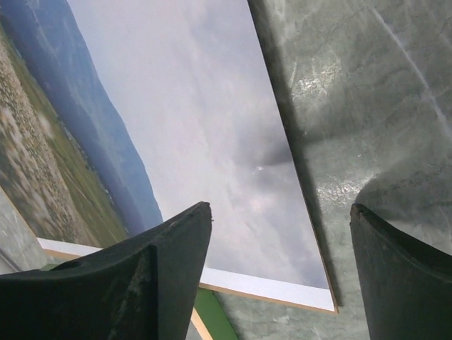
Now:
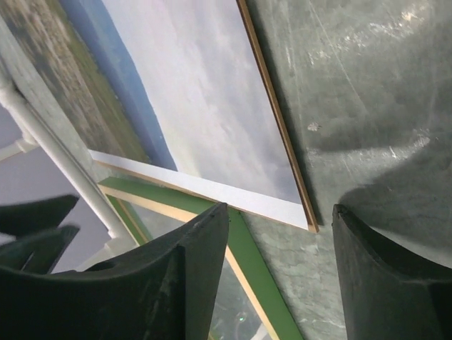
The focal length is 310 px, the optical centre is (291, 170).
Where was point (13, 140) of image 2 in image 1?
out of view
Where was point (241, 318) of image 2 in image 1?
out of view
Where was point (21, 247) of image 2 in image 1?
out of view
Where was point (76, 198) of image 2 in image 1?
hidden
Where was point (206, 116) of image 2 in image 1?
hidden
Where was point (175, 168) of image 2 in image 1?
hidden
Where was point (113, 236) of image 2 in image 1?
hidden
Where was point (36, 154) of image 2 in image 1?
out of view
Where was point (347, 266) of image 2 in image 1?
on the gripper
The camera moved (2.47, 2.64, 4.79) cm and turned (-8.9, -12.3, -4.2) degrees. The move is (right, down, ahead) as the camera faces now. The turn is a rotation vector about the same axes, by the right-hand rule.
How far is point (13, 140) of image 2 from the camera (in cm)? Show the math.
Match in image 1: out of view, so can't triangulate
Depth: about 71.2 cm
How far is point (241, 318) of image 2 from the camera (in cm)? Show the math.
Match in image 1: out of view, so can't triangulate
Depth: about 38.7 cm
